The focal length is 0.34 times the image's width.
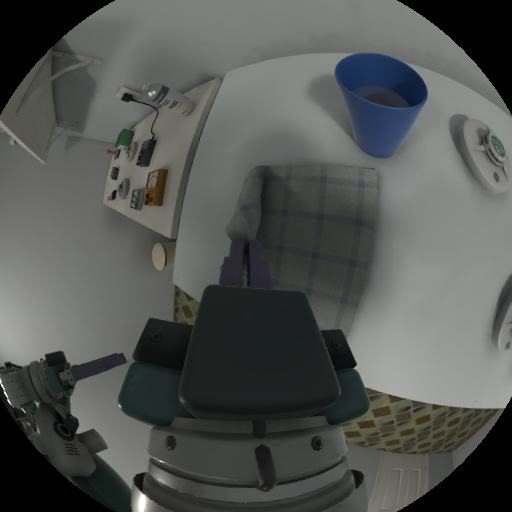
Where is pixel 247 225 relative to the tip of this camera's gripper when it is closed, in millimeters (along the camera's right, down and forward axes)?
(2, -20, -4)

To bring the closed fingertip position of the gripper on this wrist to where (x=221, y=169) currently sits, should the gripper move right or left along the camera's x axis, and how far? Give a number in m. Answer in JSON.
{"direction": "left", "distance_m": 0.045}

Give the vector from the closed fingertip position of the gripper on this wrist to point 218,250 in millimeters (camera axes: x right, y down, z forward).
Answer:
(-48, 0, 102)

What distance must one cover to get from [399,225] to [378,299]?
8.4 centimetres

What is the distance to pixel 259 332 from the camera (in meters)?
0.037

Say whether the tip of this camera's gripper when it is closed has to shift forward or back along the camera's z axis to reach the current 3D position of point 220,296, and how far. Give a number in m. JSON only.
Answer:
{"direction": "back", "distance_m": 0.123}

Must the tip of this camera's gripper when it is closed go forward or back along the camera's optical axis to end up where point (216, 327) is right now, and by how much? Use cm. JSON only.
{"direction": "back", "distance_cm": 13.2}

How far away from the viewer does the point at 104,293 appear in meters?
1.159

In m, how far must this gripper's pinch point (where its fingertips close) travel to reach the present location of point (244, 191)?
0.066

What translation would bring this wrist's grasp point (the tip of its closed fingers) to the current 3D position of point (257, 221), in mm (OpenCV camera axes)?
(12, -28, 15)

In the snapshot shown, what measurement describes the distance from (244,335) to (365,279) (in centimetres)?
17.7

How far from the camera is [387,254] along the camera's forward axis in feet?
0.499

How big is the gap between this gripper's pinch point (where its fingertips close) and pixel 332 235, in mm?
95

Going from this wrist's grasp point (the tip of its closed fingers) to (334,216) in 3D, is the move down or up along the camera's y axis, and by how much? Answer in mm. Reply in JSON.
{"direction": "up", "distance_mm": 34}

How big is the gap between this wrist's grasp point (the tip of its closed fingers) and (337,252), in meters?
0.099

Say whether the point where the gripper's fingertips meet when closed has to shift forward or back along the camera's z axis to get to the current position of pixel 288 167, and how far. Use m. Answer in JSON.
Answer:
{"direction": "forward", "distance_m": 0.026}

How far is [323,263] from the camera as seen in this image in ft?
0.614

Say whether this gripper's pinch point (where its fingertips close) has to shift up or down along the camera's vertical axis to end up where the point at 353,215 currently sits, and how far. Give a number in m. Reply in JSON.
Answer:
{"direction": "up", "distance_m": 0.035}

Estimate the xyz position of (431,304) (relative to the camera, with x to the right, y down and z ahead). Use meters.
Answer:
(0.198, 0.055, 0.123)

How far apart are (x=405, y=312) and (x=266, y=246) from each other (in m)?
0.191
